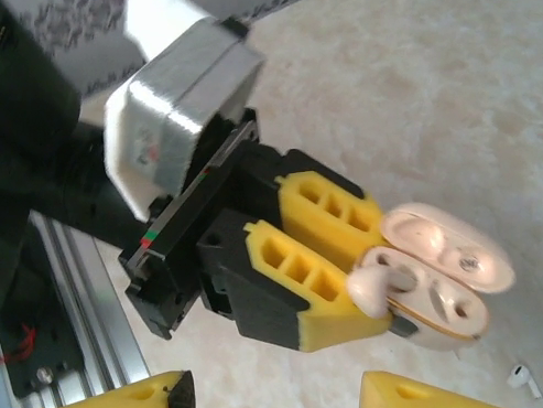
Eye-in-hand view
> If the charging case @ (447, 261) moves right, does it get farther from the gripper?
Yep.
> gripper moves left: farther from the earbud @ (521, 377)?
Yep.
> On screen, must the earbud move down or up to reach the charging case @ (447, 261)?
up
> Would 0.2 metres of travel straight ahead put the fingertips short of the charging case @ (447, 261)?
Nope.
> Against the charging case @ (447, 261), is the earbud farther from or nearer to the camera? Reply farther or closer.
farther
